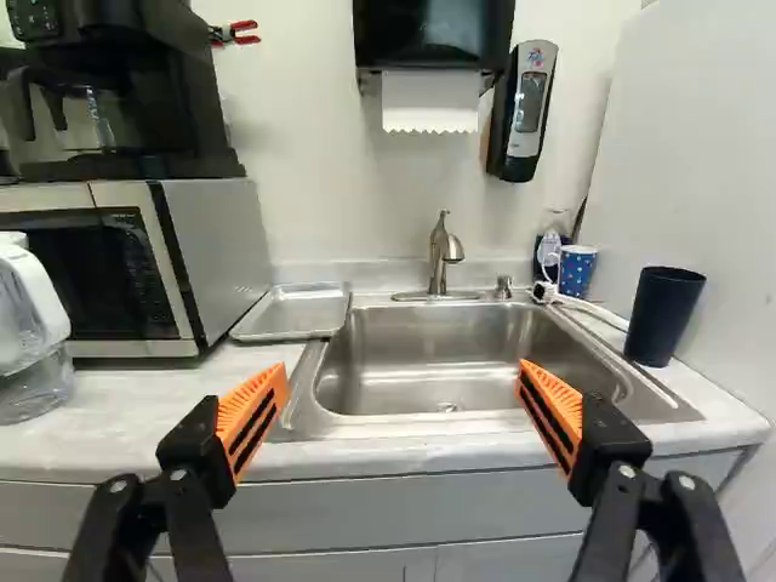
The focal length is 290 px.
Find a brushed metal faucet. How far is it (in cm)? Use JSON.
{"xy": [445, 255], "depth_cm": 58.3}
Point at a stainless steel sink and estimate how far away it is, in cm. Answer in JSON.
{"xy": [424, 357], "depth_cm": 83.4}
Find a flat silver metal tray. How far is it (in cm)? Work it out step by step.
Location: (292, 313)
Edges: (247, 314), (348, 310)
Size in pixels = √((348 − 247)² + (314 − 310)²) = 101 px
Actual size ≈ 24.3 cm
Depth = focal length × actual size ÷ size in pixels = 290 × 24.3 ÷ 101 = 69.8 cm
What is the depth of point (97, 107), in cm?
48.5
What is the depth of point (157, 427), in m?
0.394
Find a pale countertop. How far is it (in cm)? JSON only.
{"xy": [115, 418], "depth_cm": 40.6}
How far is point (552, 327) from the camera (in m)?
0.711
